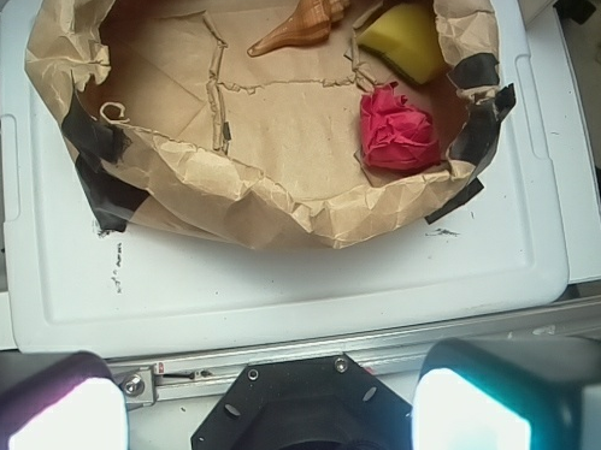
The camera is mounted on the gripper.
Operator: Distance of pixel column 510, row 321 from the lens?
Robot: Looks like 30.5 cm.
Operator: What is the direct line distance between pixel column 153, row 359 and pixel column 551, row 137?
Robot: Roughly 35.2 cm.
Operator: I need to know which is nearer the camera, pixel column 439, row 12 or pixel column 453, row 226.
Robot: I'd say pixel column 439, row 12.
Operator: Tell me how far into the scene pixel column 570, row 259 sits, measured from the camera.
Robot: It's 31.9 cm away.
